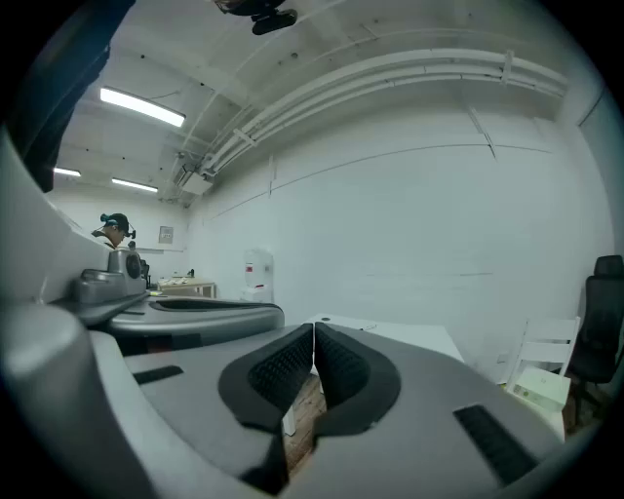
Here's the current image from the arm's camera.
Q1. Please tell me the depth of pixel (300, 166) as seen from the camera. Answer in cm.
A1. The camera is 164.5 cm from pixel (300, 166).

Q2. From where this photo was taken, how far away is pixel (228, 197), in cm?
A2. Looks like 250.8 cm.

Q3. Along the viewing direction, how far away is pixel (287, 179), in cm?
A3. Estimated at 174.0 cm.

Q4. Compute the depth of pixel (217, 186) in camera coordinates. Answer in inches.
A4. Around 112.9 in.

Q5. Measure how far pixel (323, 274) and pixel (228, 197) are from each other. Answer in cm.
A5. Approximately 239.7 cm.

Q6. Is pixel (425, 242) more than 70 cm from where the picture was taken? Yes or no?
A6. yes

